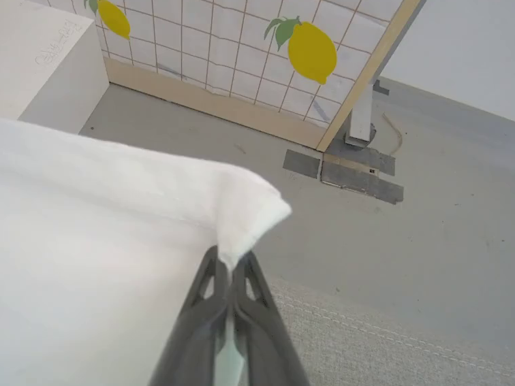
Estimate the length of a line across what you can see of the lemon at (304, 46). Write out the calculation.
True size: about 12.0 cm
Opposite edges: (277, 18), (331, 73)
Size in pixels = sqrt((331 - 277)^2 + (73 - 18)^2) = 77 px
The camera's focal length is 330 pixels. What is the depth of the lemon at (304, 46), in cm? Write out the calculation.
Distance = focal length * true size / size in pixels = 330 * 12.0 / 77 = 51.4 cm
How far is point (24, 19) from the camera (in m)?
0.568
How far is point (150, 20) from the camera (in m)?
0.549
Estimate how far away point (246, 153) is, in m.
0.675
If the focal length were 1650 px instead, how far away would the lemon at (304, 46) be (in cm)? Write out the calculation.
Distance = focal length * true size / size in pixels = 1650 * 12.0 / 77 = 257.1 cm
